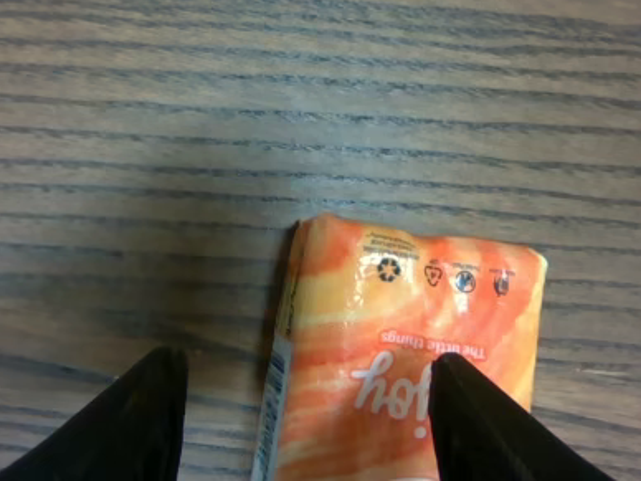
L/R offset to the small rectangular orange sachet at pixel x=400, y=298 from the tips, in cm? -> 1.7cm to the right
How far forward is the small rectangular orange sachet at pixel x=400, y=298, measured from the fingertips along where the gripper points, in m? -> 0.014m
